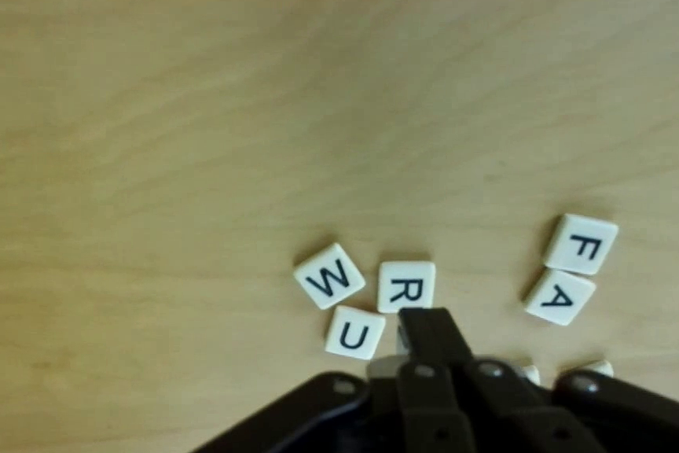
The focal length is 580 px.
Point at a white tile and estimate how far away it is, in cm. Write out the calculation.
Location: (328, 277)
Opposite edges: (307, 292), (352, 262)
Span in the image = sqrt((352 - 307)^2 + (292 - 262)^2) = 54 px
True span: about 1.9 cm
Distance from the camera = focal length * true span / span in the image = 580 * 1.9 / 54 = 20.4 cm
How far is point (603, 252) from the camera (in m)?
0.191
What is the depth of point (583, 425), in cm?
10.2
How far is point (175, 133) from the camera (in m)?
0.172
